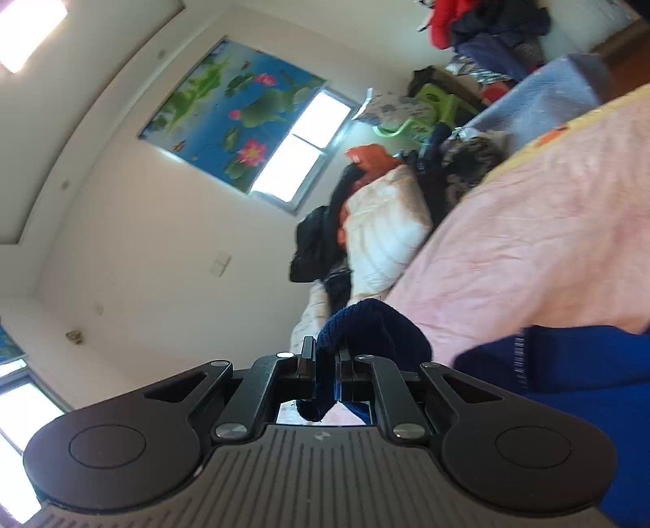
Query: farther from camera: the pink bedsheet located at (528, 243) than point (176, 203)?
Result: Nope
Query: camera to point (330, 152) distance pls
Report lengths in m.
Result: 2.220 m
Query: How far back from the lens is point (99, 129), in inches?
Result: 68.7 in
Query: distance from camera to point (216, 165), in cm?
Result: 208.6 cm
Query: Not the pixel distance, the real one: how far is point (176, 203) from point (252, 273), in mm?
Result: 791 mm
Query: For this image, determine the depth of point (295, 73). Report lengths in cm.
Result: 215.0 cm
